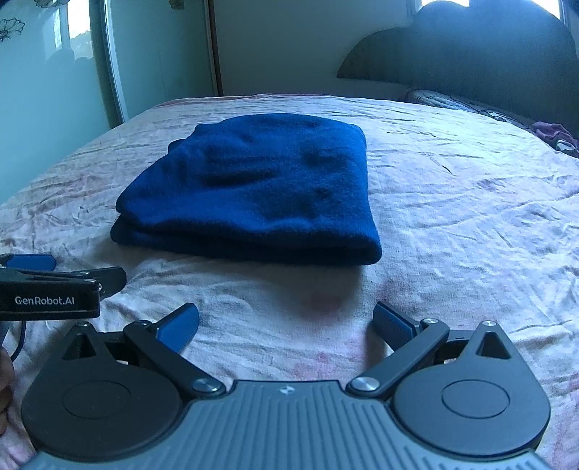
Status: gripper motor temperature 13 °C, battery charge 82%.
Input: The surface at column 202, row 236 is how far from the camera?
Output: 7.2 inches
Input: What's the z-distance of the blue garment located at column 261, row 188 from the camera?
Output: 8.2 inches
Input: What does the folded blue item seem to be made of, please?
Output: Soft fabric
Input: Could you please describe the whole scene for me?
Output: A black gripper with blue-tipped fingers is facing a bed-like surface covered with a pale, wrinkled sheet. A folded blue item lies in the middle, and a dark curved shape and some patterned cloth can be seen in the background. There is a bluish-green surface on the left.
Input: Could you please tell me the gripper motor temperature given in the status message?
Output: The gripper motor temperature is 13 °C.
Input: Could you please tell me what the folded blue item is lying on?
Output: The folded blue item is lying on a pale, wrinkled sheet.
